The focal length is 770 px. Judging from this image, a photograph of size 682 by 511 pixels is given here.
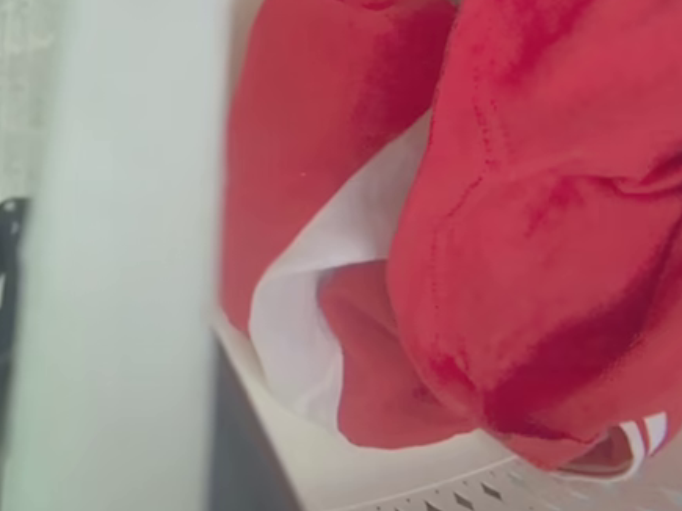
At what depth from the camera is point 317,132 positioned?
21.6 centimetres

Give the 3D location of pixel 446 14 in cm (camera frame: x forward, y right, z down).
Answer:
(21.6, 2.7, -6.4)

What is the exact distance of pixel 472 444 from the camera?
303 millimetres

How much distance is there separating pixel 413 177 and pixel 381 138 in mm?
13

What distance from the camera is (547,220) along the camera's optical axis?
216 mm

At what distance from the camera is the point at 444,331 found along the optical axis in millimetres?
226

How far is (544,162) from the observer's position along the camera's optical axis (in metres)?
0.205

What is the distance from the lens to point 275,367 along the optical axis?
243 mm

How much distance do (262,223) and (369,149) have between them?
1.38 inches

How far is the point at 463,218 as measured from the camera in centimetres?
21.0

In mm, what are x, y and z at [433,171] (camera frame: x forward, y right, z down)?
(201, 21, -21)

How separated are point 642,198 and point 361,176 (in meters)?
0.066

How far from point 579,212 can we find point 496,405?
0.185ft

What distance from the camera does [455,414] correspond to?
251 mm

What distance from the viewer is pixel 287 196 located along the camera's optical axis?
21.9cm

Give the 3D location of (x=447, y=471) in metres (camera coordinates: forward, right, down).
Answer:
(0.301, 0.034, 0.074)

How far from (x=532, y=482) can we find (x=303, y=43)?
0.594 ft

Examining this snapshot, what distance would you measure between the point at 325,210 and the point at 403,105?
0.113 feet
